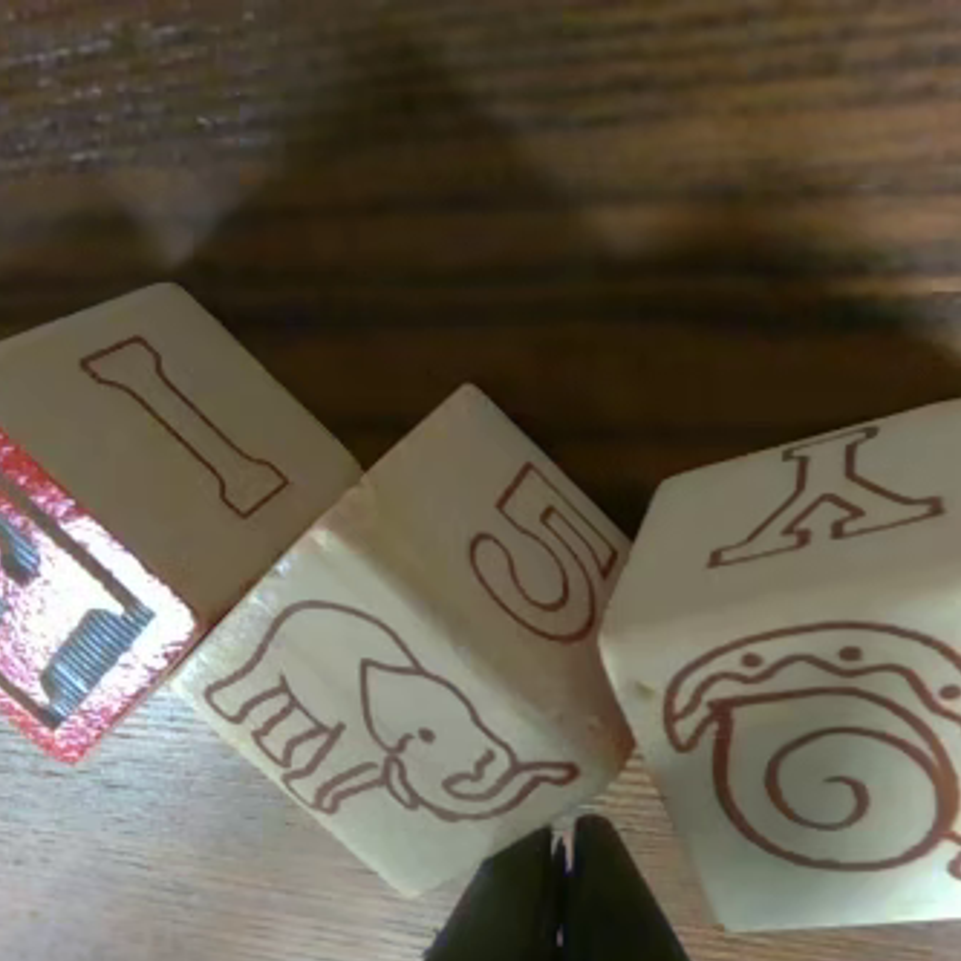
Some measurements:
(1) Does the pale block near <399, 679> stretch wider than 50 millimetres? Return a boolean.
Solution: false
